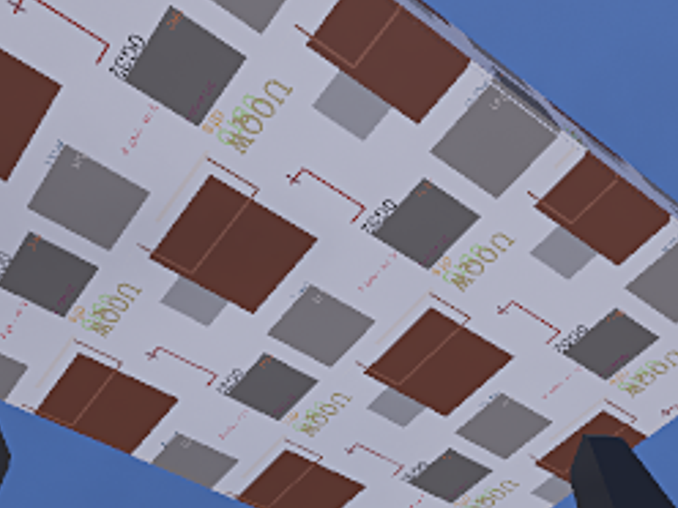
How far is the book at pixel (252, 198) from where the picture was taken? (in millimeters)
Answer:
I'd say 143 mm.
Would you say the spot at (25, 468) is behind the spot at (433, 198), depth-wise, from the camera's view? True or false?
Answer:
true
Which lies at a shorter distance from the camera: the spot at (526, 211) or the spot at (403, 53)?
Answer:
The spot at (403, 53) is closest.
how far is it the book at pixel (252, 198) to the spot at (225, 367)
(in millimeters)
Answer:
It's about 52 mm.
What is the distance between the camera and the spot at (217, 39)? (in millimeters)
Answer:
About 122 mm.
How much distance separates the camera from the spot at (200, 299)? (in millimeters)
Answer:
Looks like 159 mm.
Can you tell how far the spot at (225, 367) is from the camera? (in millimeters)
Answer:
About 172 mm.
